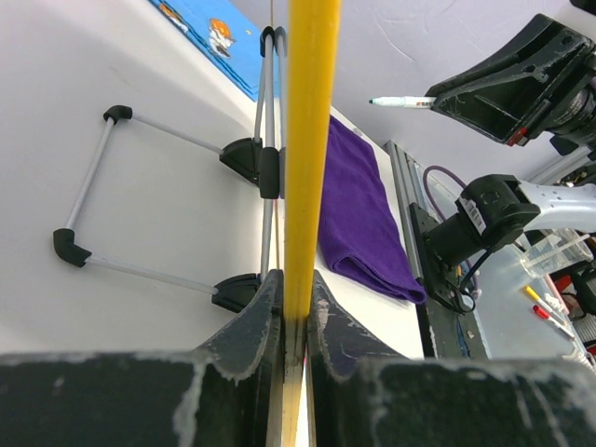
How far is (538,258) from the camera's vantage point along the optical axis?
35.77 inches

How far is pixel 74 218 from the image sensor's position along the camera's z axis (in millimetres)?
246

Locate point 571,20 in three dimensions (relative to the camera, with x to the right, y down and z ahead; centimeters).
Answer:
(23.0, -17.1, 33.3)

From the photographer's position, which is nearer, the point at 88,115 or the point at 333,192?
the point at 88,115

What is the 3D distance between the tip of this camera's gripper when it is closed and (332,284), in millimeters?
245

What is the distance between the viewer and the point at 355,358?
0.07 m

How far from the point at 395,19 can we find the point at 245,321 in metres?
0.71

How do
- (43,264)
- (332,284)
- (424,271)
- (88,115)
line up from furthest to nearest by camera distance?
(424,271), (332,284), (88,115), (43,264)

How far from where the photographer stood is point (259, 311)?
9.8 centimetres

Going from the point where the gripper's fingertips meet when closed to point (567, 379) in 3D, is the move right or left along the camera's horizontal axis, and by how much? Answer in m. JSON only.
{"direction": "right", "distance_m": 0.023}

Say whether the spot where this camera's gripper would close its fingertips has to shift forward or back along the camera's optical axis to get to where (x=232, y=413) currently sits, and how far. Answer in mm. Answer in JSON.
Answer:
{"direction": "back", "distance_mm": 108}

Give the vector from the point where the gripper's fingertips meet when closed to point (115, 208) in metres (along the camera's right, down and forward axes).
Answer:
(-0.123, -0.029, 0.124)

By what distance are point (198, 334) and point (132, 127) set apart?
18.3cm

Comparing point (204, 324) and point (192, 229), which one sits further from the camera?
point (192, 229)

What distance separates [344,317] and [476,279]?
1.907 feet

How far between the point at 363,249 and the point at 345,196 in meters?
0.08

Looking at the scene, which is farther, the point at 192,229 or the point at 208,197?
the point at 208,197

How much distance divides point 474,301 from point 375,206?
0.21 m

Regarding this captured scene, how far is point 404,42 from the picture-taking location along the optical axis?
2.287 feet

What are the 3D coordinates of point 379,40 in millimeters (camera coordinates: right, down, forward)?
(142, -319, 698)

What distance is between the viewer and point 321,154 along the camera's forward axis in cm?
6.8

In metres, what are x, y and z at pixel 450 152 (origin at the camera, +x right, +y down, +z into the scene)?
(0.318, -0.149, 0.835)

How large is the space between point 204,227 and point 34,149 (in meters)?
0.12

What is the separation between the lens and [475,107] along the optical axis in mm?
347

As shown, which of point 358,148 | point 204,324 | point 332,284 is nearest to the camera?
point 204,324

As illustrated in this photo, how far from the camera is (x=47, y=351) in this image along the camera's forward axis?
198 millimetres

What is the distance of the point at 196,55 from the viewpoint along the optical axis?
477 mm
